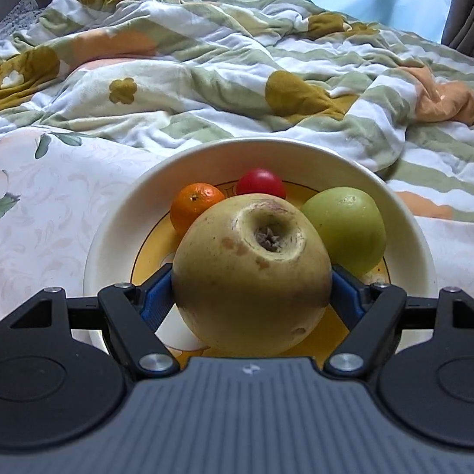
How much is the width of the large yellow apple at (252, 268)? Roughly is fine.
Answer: 6 cm
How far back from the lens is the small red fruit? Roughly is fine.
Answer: 20 cm
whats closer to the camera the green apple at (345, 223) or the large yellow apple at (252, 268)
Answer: The large yellow apple
